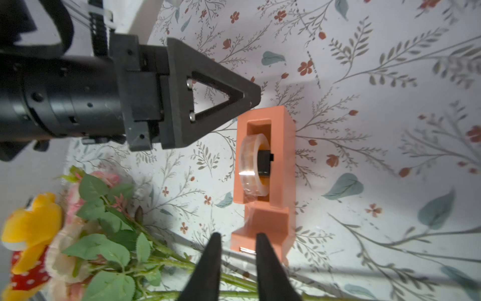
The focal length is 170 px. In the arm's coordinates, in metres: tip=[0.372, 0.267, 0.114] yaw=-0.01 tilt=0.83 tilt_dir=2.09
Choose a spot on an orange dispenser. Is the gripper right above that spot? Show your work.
Orange dispenser: at (269, 214)
Where the gripper would land: (274, 224)
Offset right in the image ≈ -0.004 m
Offset up in the image ≈ 0.008 m
Image right, in the arm's axes = (cos(yaw), sin(yaw)) = (cos(-0.01), sin(-0.01)) = (1.000, -0.010)
Image up, in the arm's axes = (-sin(yaw), cos(yaw)) = (0.010, 1.000)
Move = offset right · image right + offset up · image up = -0.004 · (1.000, -0.010) + 0.008 · (0.010, 1.000) = (-0.004, 0.008) m
Target = tip + move = (0.372, 0.267) + (-0.004, 0.008) = (0.368, 0.275) m
Length of the move = √((-0.004)² + 0.008²) = 0.009 m
Lined up (within 0.02 m)? 0.009 < 0.02, so yes
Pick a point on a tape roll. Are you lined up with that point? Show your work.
Tape roll: at (254, 142)
Where the gripper would land: (274, 224)
Offset right in the image ≈ -0.002 m
Offset up in the image ≈ 0.062 m
Image right, in the arm's axes = (cos(yaw), sin(yaw)) = (cos(-0.01), sin(-0.01)) = (1.000, -0.010)
Image up, in the arm's axes = (-sin(yaw), cos(yaw)) = (0.010, 1.000)
Move = offset right · image right + offset up · image up = -0.002 · (1.000, -0.010) + 0.062 · (0.010, 1.000) = (-0.001, 0.062) m
Target = tip + move = (0.372, 0.267) + (-0.001, 0.062) = (0.371, 0.329) m
Length of the move = √((-0.001)² + 0.062²) = 0.062 m
Lined up (within 0.02 m)? 0.062 ≥ 0.02, so no
